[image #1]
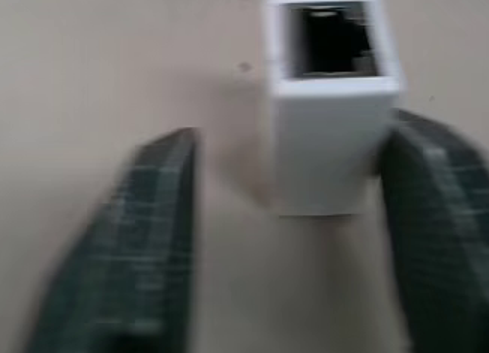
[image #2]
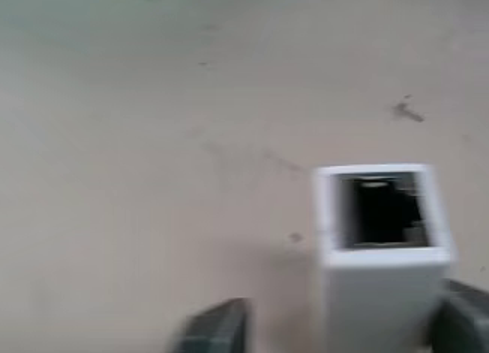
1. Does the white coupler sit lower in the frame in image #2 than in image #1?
yes
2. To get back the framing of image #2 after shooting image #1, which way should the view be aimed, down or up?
up
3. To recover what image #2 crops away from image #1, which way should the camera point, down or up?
down
